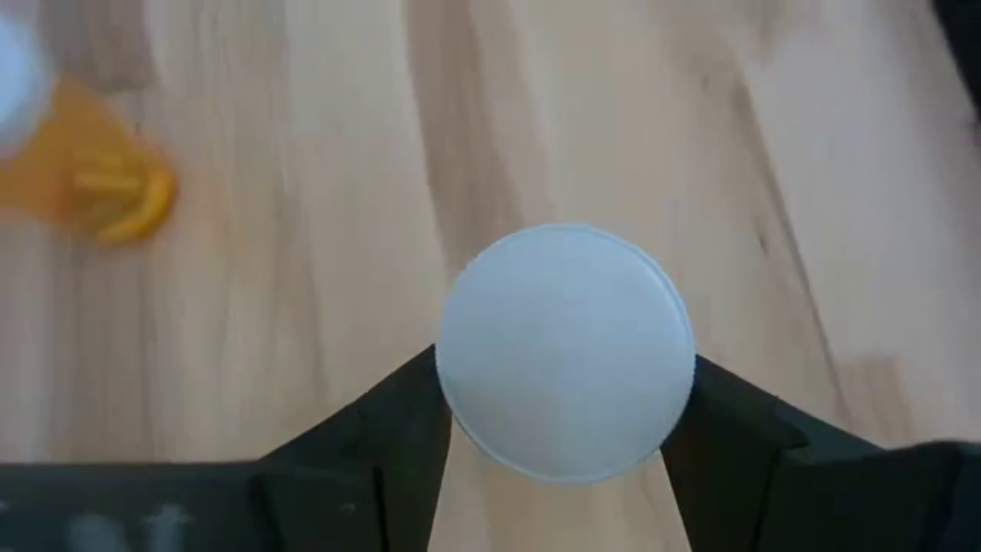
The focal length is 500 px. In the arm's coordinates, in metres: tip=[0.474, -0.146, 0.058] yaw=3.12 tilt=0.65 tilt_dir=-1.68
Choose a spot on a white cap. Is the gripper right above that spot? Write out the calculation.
White cap: at (567, 344)
Spot straight below the gripper: (543, 360)
Offset right in the picture ≈ 0.001 m
Offset up in the picture ≈ -0.001 m
Picture right, in the arm's axes = (cos(yaw), sin(yaw)) = (cos(3.12), sin(3.12)) = (-1.000, 0.022)
Picture up, in the arm's axes = (-sin(yaw), cos(yaw)) = (-0.022, -1.000)
Move = offset right * picture right + offset up * picture up = 0.001 * (-1.000, 0.022) + (-0.001) * (-0.022, -1.000) = (-0.001, 0.001) m
New position = tip + move = (0.474, -0.146) + (-0.001, 0.001) = (0.473, -0.145) m
Length of the move = sqrt((-0.001)^2 + 0.001^2) = 0.001 m
Lined up (within 0.02 m)? 0.001 < 0.02, so yes
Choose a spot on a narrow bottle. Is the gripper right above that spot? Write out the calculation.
Narrow bottle: at (86, 177)
Spot straight below the gripper: (543, 360)
Offset right in the picture ≈ -0.122 m
Offset up in the picture ≈ 0.051 m
Picture right, in the arm's axes = (cos(yaw), sin(yaw)) = (cos(3.12), sin(3.12)) = (-1.000, 0.022)
Picture up, in the arm's axes = (-sin(yaw), cos(yaw)) = (-0.022, -1.000)
Move = offset right * picture right + offset up * picture up = -0.122 * (-1.000, 0.022) + 0.051 * (-0.022, -1.000) = (0.121, -0.054) m
New position = tip + move = (0.474, -0.146) + (0.121, -0.054) = (0.595, -0.200) m
Length of the move = sqrt(0.121^2 + (-0.054)^2) = 0.133 m
Lined up (within 0.02 m)? 0.133 >= 0.02, so no
